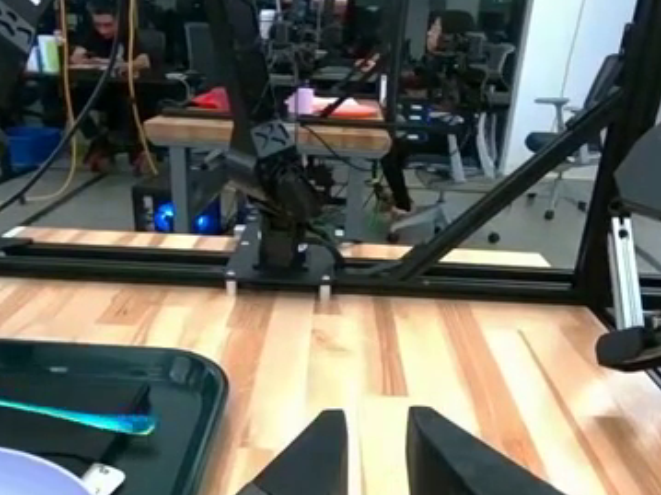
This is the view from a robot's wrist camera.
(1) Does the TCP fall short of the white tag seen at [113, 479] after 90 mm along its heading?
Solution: yes
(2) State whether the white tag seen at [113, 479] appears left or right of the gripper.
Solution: left
